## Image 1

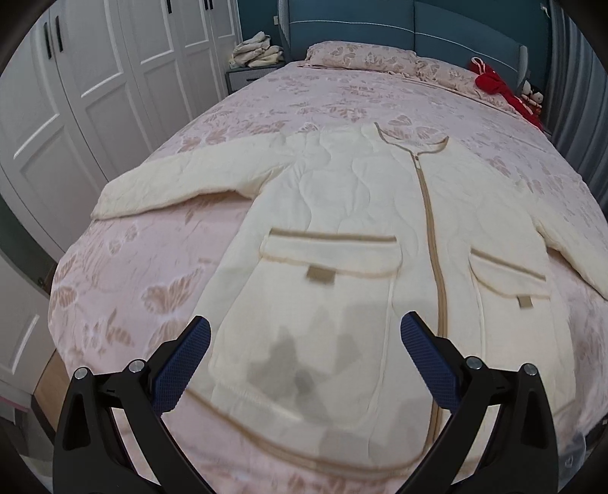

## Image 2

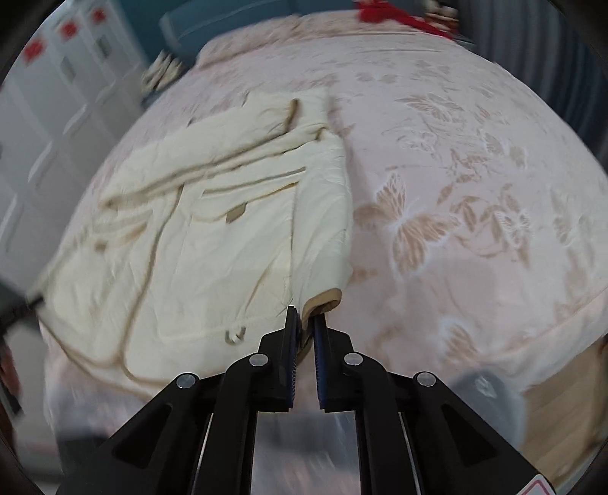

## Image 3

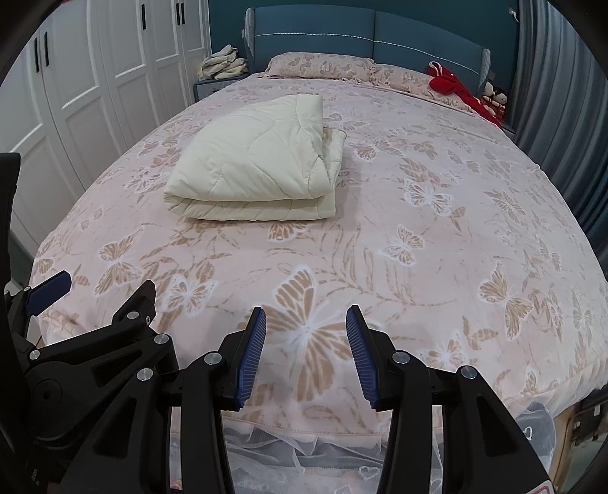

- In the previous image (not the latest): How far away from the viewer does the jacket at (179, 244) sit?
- 27.9 cm
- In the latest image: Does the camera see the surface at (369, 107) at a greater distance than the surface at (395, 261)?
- yes
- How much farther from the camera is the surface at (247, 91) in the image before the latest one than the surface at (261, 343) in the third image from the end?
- 35.3 cm
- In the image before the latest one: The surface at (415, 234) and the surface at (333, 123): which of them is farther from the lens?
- the surface at (333, 123)
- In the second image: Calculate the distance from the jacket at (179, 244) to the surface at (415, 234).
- 28.7 cm
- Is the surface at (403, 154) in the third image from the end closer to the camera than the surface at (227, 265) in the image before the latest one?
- no
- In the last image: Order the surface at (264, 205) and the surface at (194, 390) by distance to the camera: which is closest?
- the surface at (194, 390)
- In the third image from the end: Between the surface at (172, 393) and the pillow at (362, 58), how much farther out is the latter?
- 93.9 cm
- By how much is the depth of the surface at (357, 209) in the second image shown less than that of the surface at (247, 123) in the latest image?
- 6.2 cm
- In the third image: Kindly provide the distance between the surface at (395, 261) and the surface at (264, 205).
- 20.3 cm
